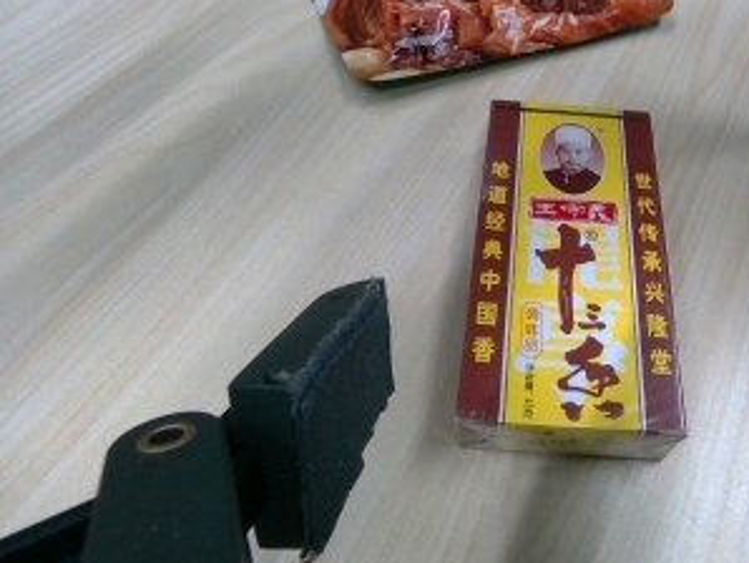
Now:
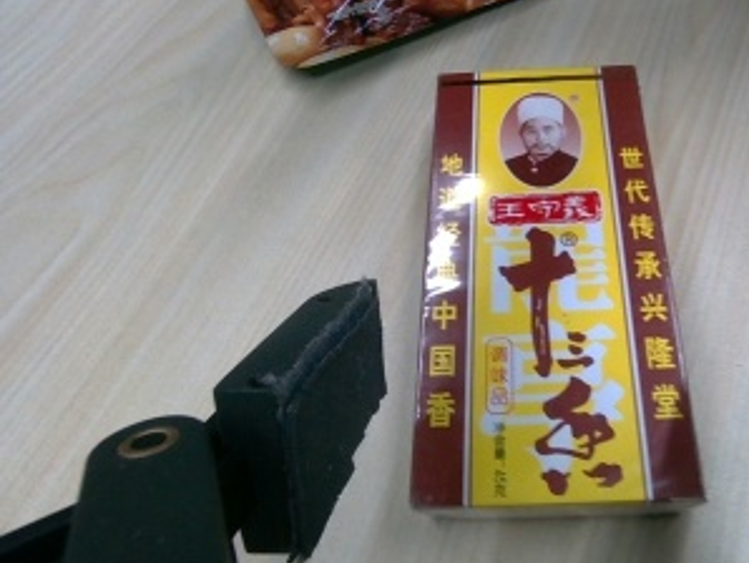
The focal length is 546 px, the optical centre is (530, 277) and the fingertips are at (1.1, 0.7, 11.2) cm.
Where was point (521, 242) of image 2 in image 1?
[553, 233]
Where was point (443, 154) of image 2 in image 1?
[494, 160]
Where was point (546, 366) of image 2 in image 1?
[569, 326]
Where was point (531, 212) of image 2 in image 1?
[562, 212]
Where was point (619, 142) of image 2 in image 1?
[634, 168]
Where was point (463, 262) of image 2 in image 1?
[506, 243]
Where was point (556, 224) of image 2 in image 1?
[582, 223]
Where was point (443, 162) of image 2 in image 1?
[493, 166]
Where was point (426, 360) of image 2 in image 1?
[473, 312]
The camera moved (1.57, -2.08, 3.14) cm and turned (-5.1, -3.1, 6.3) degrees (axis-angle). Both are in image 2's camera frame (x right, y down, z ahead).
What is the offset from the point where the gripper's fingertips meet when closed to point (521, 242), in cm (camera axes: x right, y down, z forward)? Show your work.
In image 1: (553, 233)
Lens distortion: small
With the camera's turn undone = (553, 233) rotated by (5.1, 3.1, -6.3) degrees = (575, 179)
Disparity in y = 179 - 242 = -63 px
Pixels from centre = 179 - 277 = -98 px
Depth = (focal length · move down - pixels from centre · move ahead) / disparity = (546 · (-2.08) - (-98) · 3.14) / (-63) = (-1135.68 - (-307.72)) / (-63) = -827.96 / (-63) = 13.1 cm
Right of the camera = (x - centre x) · depth / focal length = (521 - 530) · 13.1 / 546 = -0.2 cm
Down from the camera = (y - centre y) · depth / focal length = (242 - 277) · 13.1 / 546 = -0.8 cm
Offset = (right, down, depth) - fingertips = (-0.2, -0.8, 13.1) - (1.1, 0.7, 11.2) = (-1.3, -1.5, 1.9) cm
Between the fingers? no
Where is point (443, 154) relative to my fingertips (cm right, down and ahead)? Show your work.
In image 1: (494, 160)
Lens distortion: small
With the camera's turn undone = (494, 160) rotated by (5.1, 3.1, -6.3) degrees = (507, 112)
Disparity in x = 507 - 443 = 64 px
Pixels from centre = 507 - 530 = -23 px
Depth = (focal length · move right - pixels from centre · move ahead) / disparity = (546 · 1.57 - (-23) · 3.14) / 64 = (857.22 - (-72.22)) / 64 = 929.44 / 64 = 14.5 cm
Right of the camera = (x - centre x) · depth / focal length = (443 - 530) · 14.5 / 546 = -2.3 cm
Down from the camera = (y - centre y) · depth / focal length = (154 - 277) · 14.5 / 546 = -3.3 cm
Offset = (right, down, depth) - fingertips = (-2.3, -3.3, 14.5) - (1.1, 0.7, 11.2) = (-3.4, -4.0, 3.3) cm
Between the fingers? no
